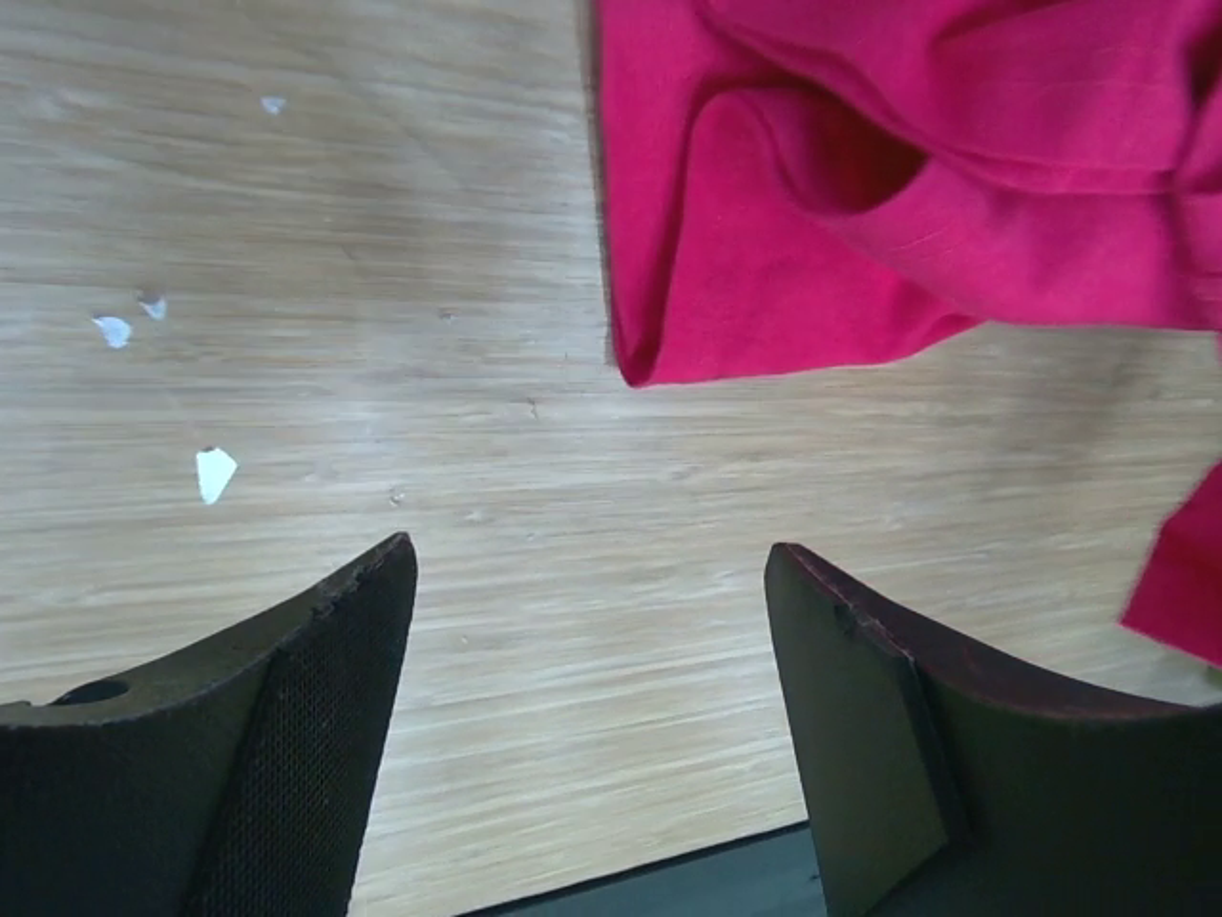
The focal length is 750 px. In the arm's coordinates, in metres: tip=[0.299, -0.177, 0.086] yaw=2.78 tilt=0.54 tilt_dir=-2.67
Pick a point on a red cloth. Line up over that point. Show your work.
Red cloth: pixel (850, 180)
Going straight down, the gripper lands at: (497, 410)
Error right in the picture ≈ 0.085 m
Error up in the picture ≈ 0.062 m
Picture right, in the arm's axes = (cos(yaw), sin(yaw)) = (cos(2.78), sin(2.78)) = (-0.935, 0.354)
Picture up, in the arm's axes = (-sin(yaw), cos(yaw)) = (-0.354, -0.935)
Move = error right · picture right + error up · picture up = 0.085 · (-0.935, 0.354) + 0.062 · (-0.354, -0.935) = (-0.101, -0.028) m
New position = tip + move = (0.299, -0.177) + (-0.101, -0.028) = (0.198, -0.205) m
Length of the move = √((-0.101)² + (-0.028)²) = 0.105 m
Lined up before the move (within 0.02 m)? 0.105 ≥ 0.02, so no
